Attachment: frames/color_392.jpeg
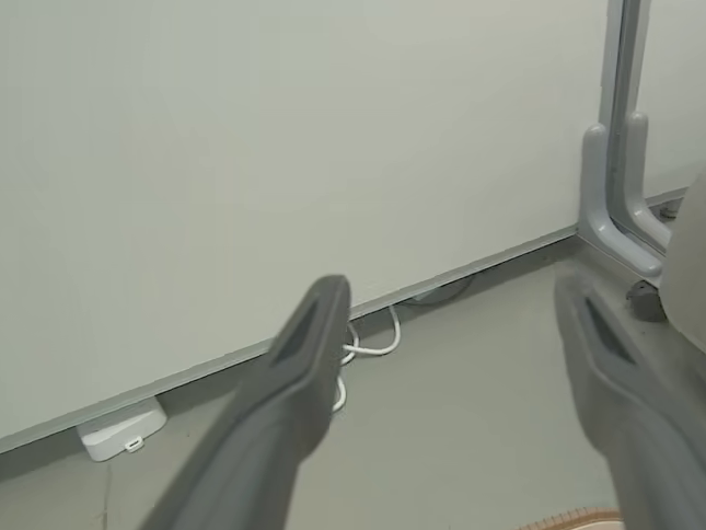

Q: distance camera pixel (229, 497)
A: 2.7 inches
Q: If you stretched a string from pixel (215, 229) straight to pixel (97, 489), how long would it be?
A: 13.7 inches
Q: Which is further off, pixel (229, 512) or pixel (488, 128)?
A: pixel (488, 128)
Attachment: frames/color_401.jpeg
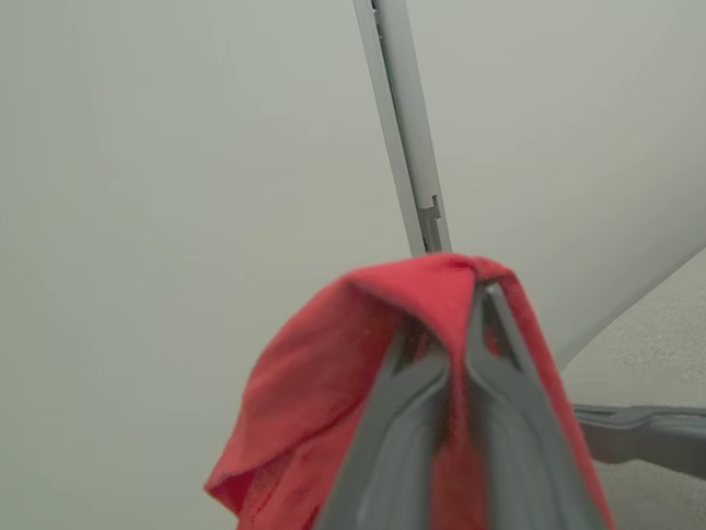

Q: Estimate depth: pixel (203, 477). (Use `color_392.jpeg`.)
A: 2.8 inches
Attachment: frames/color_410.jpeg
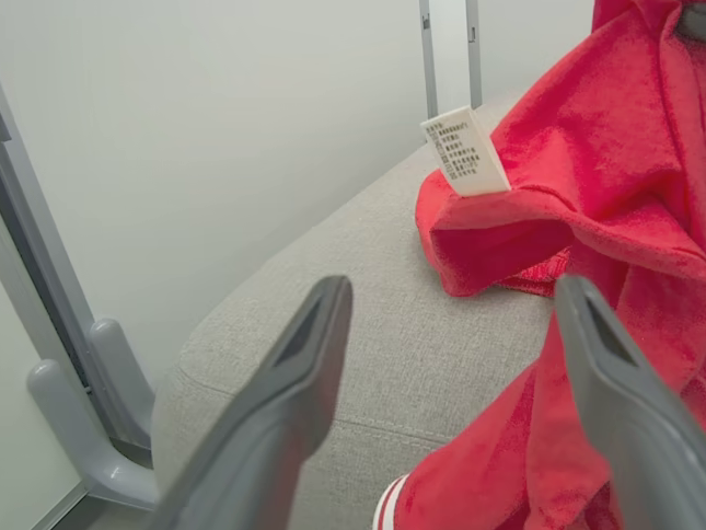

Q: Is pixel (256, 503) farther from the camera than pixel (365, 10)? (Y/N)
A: N
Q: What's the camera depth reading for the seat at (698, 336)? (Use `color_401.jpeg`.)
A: 19.5 inches
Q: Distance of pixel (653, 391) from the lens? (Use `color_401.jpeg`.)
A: 18.0 inches
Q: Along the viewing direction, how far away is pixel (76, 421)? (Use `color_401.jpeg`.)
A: 22.1 inches
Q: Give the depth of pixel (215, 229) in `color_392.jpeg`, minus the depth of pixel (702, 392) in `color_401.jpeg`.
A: 8.0 inches
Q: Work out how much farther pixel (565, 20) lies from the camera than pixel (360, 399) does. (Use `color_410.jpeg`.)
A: 34.7 inches
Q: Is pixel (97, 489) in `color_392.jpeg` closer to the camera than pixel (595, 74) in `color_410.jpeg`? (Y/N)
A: N
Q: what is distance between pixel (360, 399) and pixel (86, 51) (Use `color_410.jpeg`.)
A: 21.0 inches
